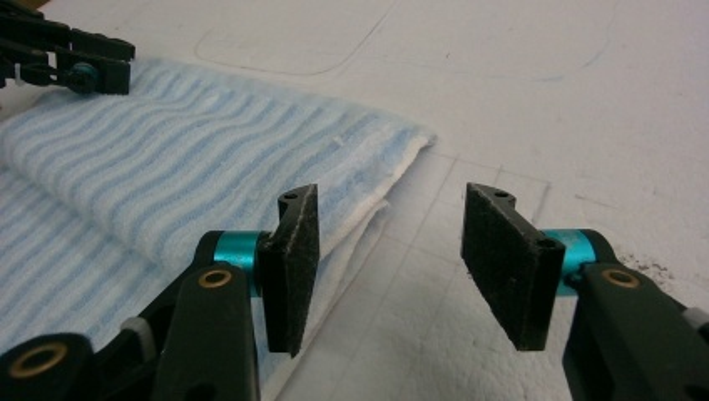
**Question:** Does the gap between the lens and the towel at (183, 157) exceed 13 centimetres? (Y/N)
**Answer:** Y

